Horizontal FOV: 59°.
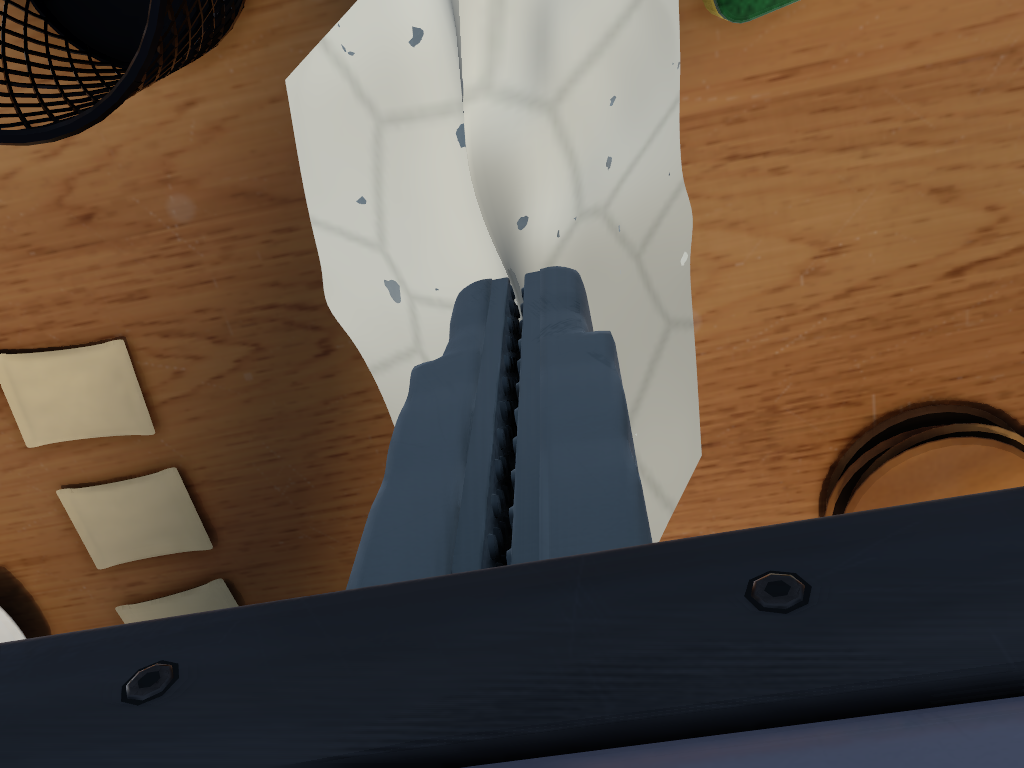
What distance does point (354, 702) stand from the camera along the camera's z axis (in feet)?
0.22

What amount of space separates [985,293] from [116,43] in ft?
1.12

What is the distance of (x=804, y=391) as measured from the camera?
37.6 centimetres

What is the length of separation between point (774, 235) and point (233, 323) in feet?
0.72

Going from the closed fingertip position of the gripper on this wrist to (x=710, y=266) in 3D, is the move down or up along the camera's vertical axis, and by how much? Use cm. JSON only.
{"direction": "up", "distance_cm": 3.5}

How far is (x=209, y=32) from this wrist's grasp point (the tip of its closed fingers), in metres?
0.17

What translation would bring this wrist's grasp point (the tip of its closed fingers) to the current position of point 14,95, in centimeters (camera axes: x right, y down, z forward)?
(-15.1, -7.4, 8.0)

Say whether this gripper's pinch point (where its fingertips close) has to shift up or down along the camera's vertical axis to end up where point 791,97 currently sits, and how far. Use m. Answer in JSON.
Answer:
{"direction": "up", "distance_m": 0.092}

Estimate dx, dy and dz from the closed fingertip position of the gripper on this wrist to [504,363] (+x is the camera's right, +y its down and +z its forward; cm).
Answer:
(-0.5, 0.8, -3.8)

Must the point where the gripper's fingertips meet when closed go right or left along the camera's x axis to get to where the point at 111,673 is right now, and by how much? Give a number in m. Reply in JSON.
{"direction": "left", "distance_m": 0.037}

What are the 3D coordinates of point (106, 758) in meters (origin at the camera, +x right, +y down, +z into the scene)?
(-0.030, 0.028, 0.066)

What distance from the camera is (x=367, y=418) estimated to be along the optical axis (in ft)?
1.27

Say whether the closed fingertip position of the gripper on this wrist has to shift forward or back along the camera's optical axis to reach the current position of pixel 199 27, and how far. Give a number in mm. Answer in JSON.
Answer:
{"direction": "forward", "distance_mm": 81}

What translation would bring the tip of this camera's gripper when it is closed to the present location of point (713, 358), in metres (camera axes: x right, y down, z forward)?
(0.080, 0.001, 0.185)

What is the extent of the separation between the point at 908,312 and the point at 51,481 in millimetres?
376

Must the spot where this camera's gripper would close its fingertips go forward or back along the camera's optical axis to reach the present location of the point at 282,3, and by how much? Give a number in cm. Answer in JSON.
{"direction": "forward", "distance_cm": 12.8}

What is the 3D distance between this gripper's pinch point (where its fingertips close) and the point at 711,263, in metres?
0.19

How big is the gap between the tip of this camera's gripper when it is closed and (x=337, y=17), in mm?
186

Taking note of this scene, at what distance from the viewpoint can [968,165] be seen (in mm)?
333

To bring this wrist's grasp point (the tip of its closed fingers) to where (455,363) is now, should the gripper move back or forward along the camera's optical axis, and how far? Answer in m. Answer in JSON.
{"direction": "back", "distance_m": 0.041}
